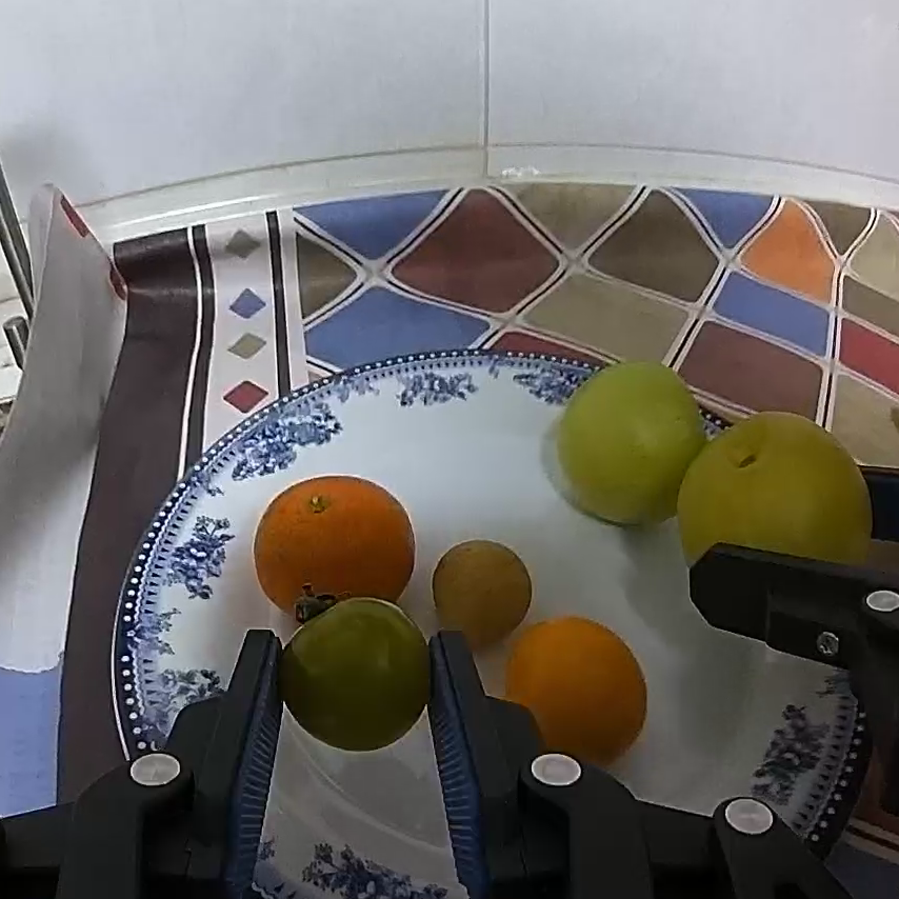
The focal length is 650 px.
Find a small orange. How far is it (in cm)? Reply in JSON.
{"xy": [335, 536], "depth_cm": 15.9}
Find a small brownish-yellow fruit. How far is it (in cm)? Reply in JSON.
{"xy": [480, 584], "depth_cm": 16.0}
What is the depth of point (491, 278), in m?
0.317
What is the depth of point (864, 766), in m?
0.115
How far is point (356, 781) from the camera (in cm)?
14.1
